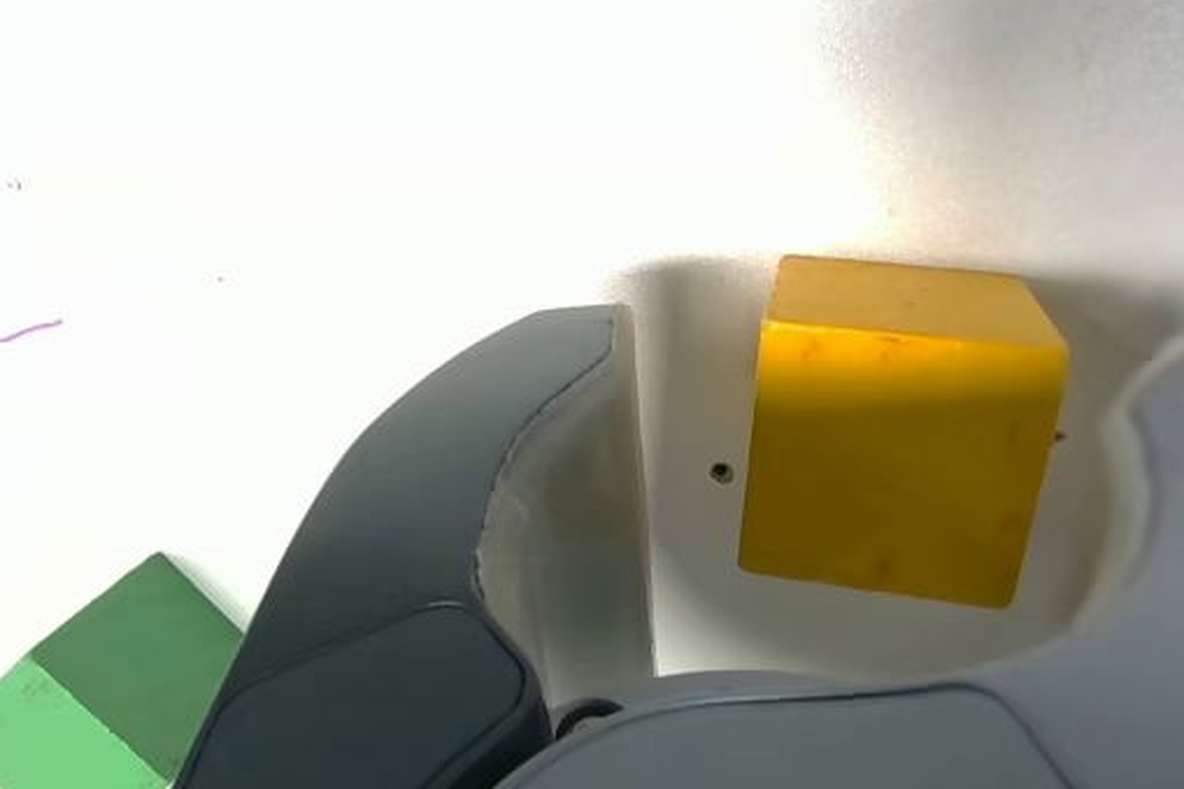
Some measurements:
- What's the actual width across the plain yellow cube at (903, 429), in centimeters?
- Around 4 cm, I'd say.
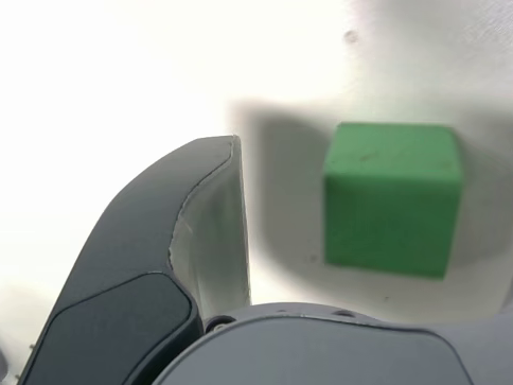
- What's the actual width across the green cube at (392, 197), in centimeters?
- Around 4 cm, I'd say.
